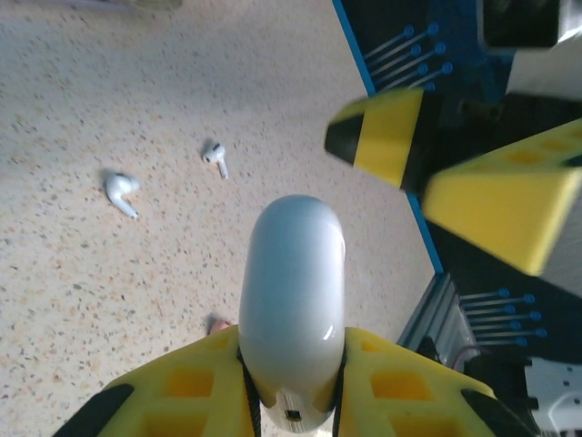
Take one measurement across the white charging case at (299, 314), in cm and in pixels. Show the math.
Physical size ≈ 2.0 cm
Edge pixels: (239, 314), (344, 314)
Apparent size = 344 - 239 = 105 px
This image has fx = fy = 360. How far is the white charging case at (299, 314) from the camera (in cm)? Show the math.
Distance = focal length · physical size / apparent size = 360 · 2.0 / 105 = 6.9 cm
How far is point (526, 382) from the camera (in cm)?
39.7
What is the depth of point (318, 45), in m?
0.555
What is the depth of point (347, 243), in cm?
47.1
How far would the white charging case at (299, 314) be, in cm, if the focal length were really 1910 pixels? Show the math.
Distance = focal length · physical size / apparent size = 1910 · 2.0 / 105 = 36.4 cm
